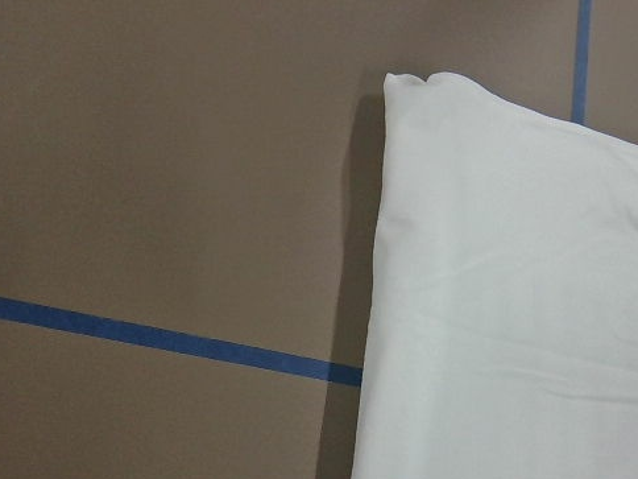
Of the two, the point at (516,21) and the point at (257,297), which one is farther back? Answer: The point at (516,21).
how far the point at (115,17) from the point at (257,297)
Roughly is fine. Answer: About 17 centimetres.
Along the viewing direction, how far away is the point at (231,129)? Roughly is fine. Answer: About 34 centimetres.
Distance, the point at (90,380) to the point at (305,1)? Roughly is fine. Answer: About 25 centimetres.
